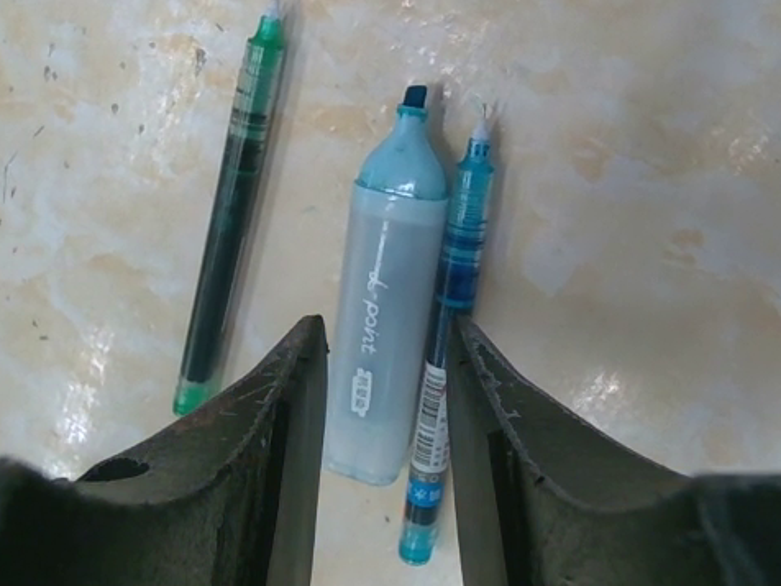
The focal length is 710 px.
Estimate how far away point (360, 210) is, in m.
0.169
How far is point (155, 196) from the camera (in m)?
0.202
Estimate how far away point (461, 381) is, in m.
0.117
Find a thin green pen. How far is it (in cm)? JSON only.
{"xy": [263, 66], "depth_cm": 17.6}
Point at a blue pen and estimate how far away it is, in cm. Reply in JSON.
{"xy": [460, 258], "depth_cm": 16.8}
